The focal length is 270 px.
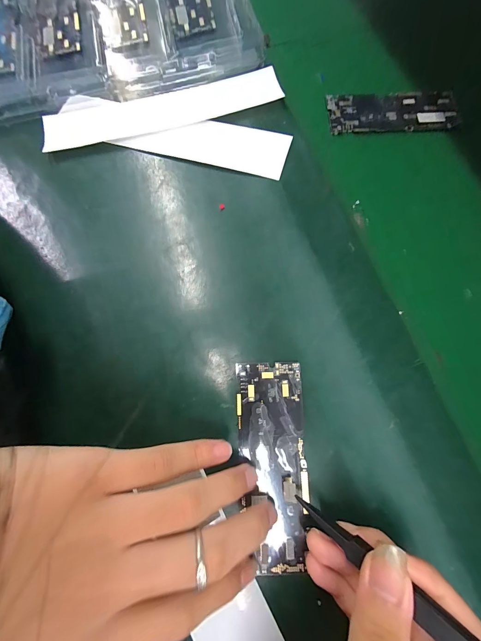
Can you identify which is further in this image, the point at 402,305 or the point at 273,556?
the point at 402,305

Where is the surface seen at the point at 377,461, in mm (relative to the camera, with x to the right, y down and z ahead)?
(91, 93, 176)

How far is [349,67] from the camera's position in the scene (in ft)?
0.93

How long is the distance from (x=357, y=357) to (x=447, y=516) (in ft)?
0.36

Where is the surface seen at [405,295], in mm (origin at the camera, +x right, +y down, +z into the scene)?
(133, -20, 214)

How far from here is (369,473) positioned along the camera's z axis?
175 mm

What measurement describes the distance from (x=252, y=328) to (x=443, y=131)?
25.9cm

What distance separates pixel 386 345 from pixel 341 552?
5.08 inches

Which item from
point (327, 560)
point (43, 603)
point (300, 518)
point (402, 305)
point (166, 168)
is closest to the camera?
point (43, 603)

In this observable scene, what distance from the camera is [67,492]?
0.360 ft

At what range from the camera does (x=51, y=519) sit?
0.10 meters

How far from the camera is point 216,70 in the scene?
0.25m

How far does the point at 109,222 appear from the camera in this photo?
8.86 inches

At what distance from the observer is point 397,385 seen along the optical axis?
0.18 metres

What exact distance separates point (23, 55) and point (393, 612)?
19.83 inches

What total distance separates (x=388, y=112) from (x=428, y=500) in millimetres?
319

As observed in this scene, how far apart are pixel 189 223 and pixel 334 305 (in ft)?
0.44

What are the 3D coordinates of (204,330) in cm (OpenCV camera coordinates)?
(-2.8, 0.8, 20.2)

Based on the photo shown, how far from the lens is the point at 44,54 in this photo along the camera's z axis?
0.878ft

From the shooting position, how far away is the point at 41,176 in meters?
0.24

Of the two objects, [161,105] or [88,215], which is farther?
[161,105]

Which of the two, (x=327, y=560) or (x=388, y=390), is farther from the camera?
(x=388, y=390)

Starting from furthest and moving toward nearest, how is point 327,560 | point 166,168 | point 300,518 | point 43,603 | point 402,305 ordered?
point 166,168 → point 402,305 → point 300,518 → point 327,560 → point 43,603
